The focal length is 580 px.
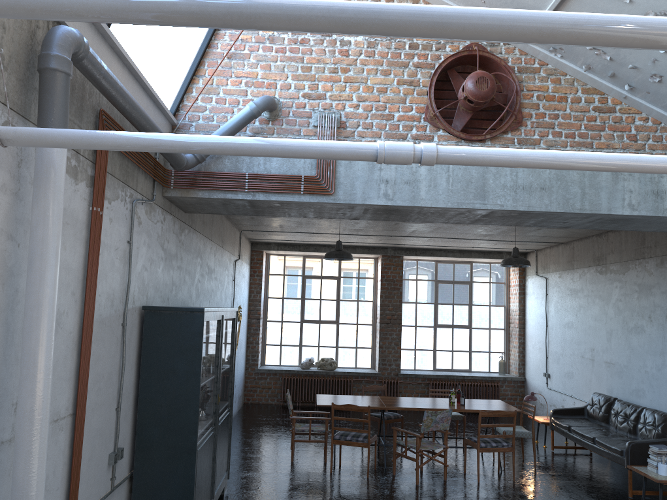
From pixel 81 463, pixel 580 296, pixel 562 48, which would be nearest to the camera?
pixel 81 463

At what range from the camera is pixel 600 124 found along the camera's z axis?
20.7 feet

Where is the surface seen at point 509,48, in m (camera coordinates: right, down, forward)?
(1.93, -2.21, 6.35)

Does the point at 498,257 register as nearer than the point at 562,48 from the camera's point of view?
No

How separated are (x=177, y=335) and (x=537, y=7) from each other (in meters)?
4.64

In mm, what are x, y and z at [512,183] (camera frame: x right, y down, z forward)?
(1881, -697, 6088)

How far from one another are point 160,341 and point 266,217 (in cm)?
518

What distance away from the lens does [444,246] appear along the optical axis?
537 inches

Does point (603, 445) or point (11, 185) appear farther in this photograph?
point (603, 445)

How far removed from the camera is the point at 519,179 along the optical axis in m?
6.10

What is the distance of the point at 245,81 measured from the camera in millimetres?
6217

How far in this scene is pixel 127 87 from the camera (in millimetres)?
4700

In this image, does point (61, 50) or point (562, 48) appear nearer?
point (61, 50)

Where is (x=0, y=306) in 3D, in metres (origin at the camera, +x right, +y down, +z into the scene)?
(-1.71, 0.29, 2.98)

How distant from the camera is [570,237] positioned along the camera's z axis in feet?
37.3

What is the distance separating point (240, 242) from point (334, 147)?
9.45 metres

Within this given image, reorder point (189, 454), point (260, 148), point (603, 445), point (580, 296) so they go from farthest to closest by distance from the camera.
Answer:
point (580, 296), point (603, 445), point (189, 454), point (260, 148)

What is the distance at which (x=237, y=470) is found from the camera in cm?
823

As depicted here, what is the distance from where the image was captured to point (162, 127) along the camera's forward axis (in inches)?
228

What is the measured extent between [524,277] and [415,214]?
29.0 ft

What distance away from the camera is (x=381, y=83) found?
626cm

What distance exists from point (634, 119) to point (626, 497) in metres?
4.89

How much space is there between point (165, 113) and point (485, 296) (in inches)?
443
